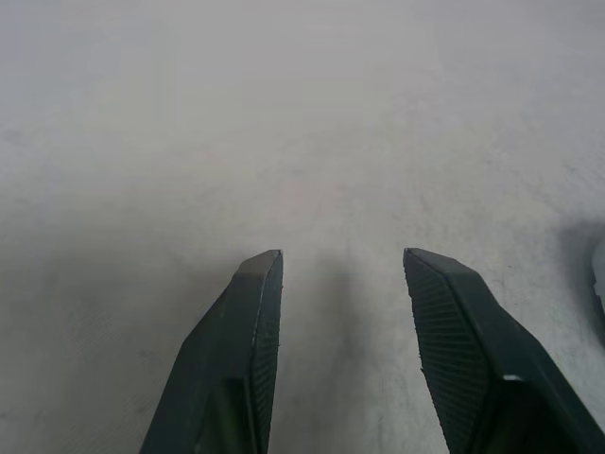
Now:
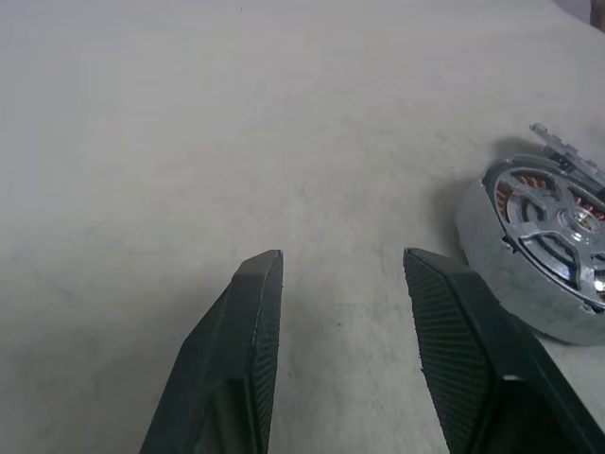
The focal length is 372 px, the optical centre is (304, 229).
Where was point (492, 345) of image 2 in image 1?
on the gripper
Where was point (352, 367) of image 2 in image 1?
hidden
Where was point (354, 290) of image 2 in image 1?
hidden
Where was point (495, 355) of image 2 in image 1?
on the gripper
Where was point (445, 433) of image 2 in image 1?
on the gripper
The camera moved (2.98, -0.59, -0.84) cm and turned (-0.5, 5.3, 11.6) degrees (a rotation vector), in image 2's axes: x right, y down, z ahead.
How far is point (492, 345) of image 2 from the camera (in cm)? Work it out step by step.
Match in image 1: it moves with the camera, so can't triangulate
Estimated depth ~ 6.1 cm
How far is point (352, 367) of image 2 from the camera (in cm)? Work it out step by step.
Match in image 1: hidden, so can't triangulate
Estimated depth ~ 12.2 cm
